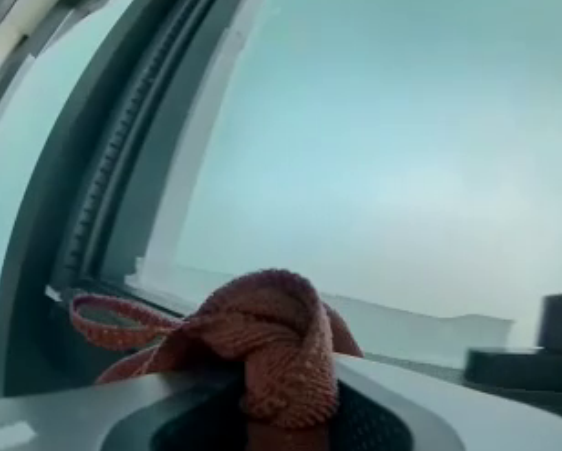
(1) Tell me: pixel column 307, row 342 or pixel column 548, row 241, which is nearer the camera?
Solution: pixel column 307, row 342
(2) How far back is pixel column 52, row 130 relative to the knotted cloth at column 256, row 320, as seen by the camera? Use centimetres. No need to be exact. Leave out the unit.
Solution: 20
(3) How far would I have to move to get from pixel column 384, row 221 to the knotted cloth at column 256, row 320 in a straight line? Use centimetres. No need to be exact. Leave out the unit.
Solution: 17
(4) Is pixel column 312, row 384 or pixel column 460, row 156 the nearer one?
Solution: pixel column 312, row 384
(5) How far does pixel column 460, row 156 sit from pixel column 548, row 241? Use centimetres. No need to be exact. Leave out the unit.
Solution: 10
(6) What's the camera's distance to pixel column 384, row 221? Use centimetres. No need to be exact. Leave out the unit.
Solution: 22
(7) How far does the camera sit from pixel column 382, row 353? Use centimetres. No need to be exact. Leave out the unit.
Solution: 19
(8) Not the pixel distance, the real one: how far is pixel column 382, row 353 from pixel column 312, row 384? Use centimetres. No need to be exact. Leave out the unit.
Solution: 14
